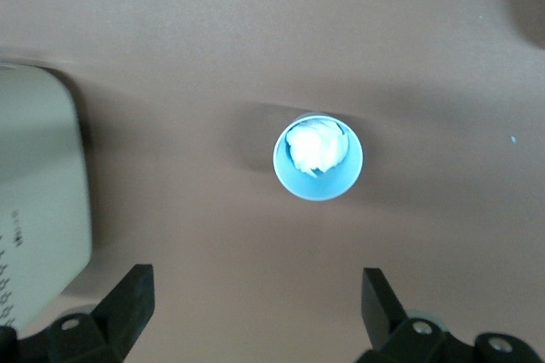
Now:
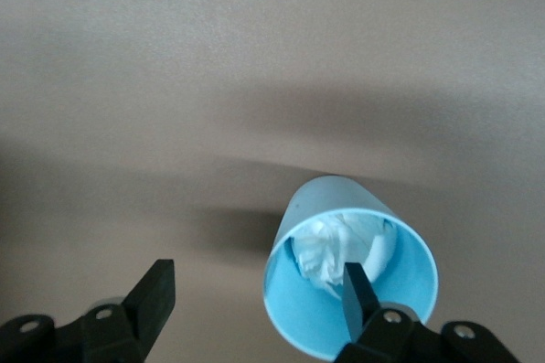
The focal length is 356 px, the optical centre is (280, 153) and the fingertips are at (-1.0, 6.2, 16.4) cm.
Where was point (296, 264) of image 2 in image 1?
[292, 160]
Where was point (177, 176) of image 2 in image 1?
[220, 114]
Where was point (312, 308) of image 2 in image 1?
[302, 181]
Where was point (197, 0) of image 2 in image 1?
[233, 7]
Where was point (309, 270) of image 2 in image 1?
[299, 162]
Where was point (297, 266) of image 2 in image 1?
[293, 162]
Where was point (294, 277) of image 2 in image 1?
[292, 167]
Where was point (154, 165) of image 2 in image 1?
[206, 107]
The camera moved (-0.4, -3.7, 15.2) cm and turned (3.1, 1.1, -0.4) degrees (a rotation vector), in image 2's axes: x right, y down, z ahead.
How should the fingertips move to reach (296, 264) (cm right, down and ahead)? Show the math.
Match in image 1: (292, 160)
Lens distortion: small
With the camera's turn undone = (292, 160) rotated by (-3.1, -1.1, 0.4) degrees = (285, 179)
Shift in y = 179 - 264 = -85 px
Pixels from centre = 179 - 153 = 26 px
Depth = (focal length * move down - pixels from centre * move ahead) / shift = (356 * (-3.7) - 26 * 15.2) / (-85) = (-1317.2 - 395.2) / (-85) = -1712.4 / (-85) = 20.1 cm
Right of the camera = (x - centre x) * depth / focal length = (296 - 280) * 20.1 / 356 = 0.9 cm
Down from the camera = (y - centre y) * depth / focal length = (264 - 153) * 20.1 / 356 = 6.3 cm
Offset = (right, down, depth) - fingertips = (0.9, 6.3, 20.1) - (-1.0, 6.2, 16.4) = (1.9, 0.1, 3.7) cm
Between the fingers? no
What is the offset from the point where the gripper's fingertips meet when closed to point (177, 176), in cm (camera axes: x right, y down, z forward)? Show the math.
Match in image 1: (220, 114)
Lens distortion: small
With the camera's turn undone = (220, 114) rotated by (-3.1, -1.1, 0.4) degrees = (213, 133)
Shift in y = 133 - 176 = -43 px
Pixels from centre = 133 - 153 = -20 px
Depth = (focal length * move down - pixels from centre * move ahead) / shift = (356 * (-3.7) - (-20) * 15.2) / (-43) = (-1317.2 - (-304)) / (-43) = -1013.2 / (-43) = 23.6 cm
Right of the camera = (x - centre x) * depth / focal length = (177 - 280) * 23.6 / 356 = -6.8 cm
Down from the camera = (y - centre y) * depth / focal length = (176 - 153) * 23.6 / 356 = 1.5 cm
Offset = (right, down, depth) - fingertips = (-6.8, 1.5, 23.6) - (-1.0, 6.2, 16.4) = (-5.8, -4.7, 7.2) cm
Between the fingers? no
